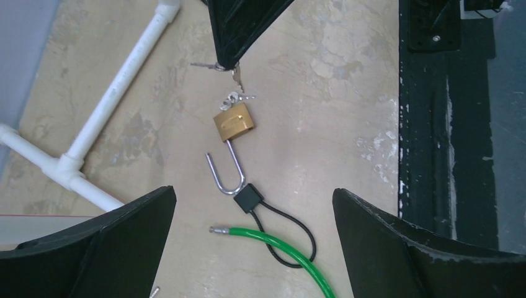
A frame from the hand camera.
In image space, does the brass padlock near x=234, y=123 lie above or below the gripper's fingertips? The brass padlock near x=234, y=123 appears above the gripper's fingertips in the shot.
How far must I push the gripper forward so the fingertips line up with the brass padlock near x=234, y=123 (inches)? About 9.0 inches.
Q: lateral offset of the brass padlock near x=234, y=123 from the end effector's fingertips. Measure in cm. 4.2 centimeters to the left, approximately.
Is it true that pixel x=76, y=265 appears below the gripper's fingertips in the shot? Yes.
